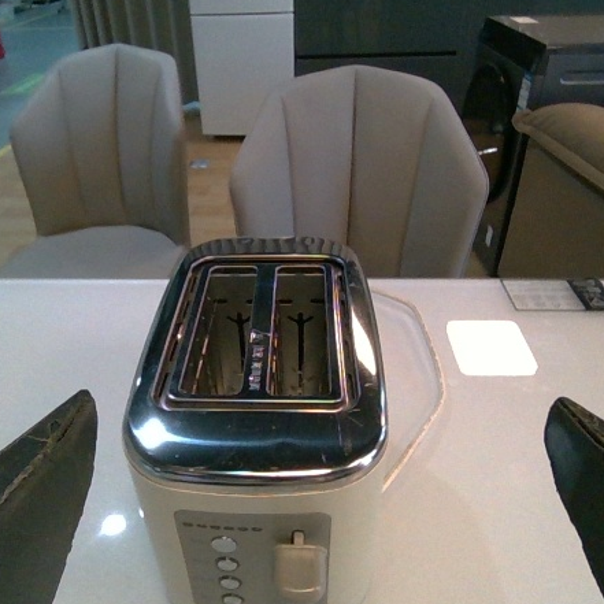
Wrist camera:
Which vertical adjustment, up or down in the camera picture, aims the jaws straight at the lever @ x=302, y=567?
(A) down
(B) up
A
